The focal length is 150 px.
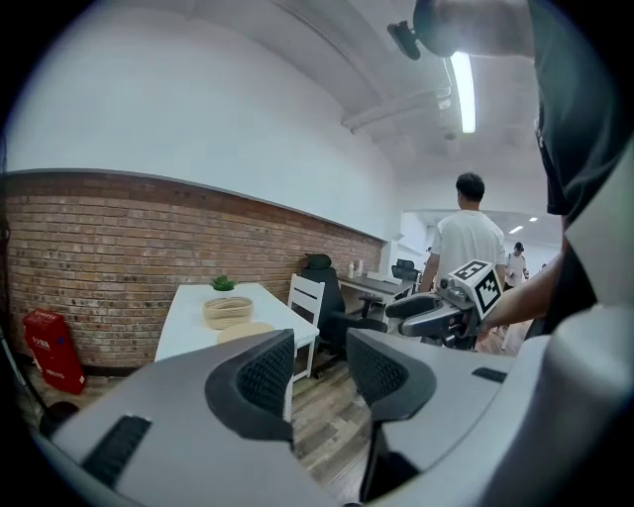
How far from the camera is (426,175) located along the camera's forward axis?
237.5 cm

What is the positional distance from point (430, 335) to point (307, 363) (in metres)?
1.292

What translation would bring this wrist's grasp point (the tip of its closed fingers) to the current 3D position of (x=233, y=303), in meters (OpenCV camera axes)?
(-0.411, 0.177, 0.519)

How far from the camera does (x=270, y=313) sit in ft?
2.398

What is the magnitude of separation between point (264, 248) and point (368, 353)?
1307 mm

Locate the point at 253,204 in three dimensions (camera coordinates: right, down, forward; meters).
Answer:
(-0.552, -0.419, 1.156)

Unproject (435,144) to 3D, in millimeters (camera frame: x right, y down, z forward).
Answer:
(1997, -1907, 1834)

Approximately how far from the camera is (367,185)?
2087mm

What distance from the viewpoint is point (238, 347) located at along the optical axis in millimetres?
68

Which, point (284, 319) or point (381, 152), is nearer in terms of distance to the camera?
point (284, 319)

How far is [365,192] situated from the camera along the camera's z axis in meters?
2.055

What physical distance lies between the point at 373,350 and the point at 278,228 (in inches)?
54.09

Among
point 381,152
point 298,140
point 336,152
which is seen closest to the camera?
point 298,140

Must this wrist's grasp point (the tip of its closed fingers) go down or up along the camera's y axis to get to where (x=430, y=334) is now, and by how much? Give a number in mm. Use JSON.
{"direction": "down", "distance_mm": 69}

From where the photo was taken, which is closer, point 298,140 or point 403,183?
point 298,140

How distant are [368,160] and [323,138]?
978 millimetres

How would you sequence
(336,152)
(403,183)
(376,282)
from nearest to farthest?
(336,152)
(376,282)
(403,183)

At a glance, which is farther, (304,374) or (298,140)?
(298,140)

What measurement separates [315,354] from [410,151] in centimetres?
350.7

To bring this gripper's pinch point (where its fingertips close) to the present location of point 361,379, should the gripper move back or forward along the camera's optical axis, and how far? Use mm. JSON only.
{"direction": "back", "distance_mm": 35}

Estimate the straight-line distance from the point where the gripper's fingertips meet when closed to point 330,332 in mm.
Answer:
1166

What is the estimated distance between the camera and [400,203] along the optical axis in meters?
2.776

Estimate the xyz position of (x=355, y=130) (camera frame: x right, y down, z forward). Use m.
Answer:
(0.499, -1.736, 1.702)

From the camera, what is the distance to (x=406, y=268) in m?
2.373

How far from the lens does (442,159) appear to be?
2109 millimetres

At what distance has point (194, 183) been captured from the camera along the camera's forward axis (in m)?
0.750

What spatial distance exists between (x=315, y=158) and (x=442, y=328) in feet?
5.385
